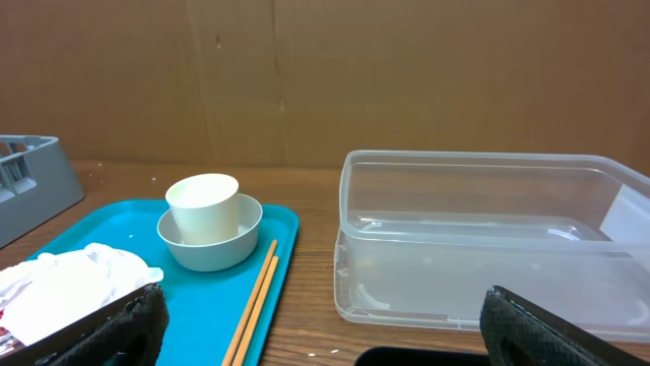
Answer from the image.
Since the teal tray at pixel (206, 296) won't move, the napkin at pixel (59, 286) must go to the right in the image to meet it.
Compared with the napkin at pixel (59, 286), the bowl at pixel (217, 255) sits to the right in the photo.
From the camera's view, relative to the white cup, the napkin at pixel (59, 286) is on the left.
The way the white cup must go, vertically in the frame, to land at the napkin at pixel (59, 286) is down.
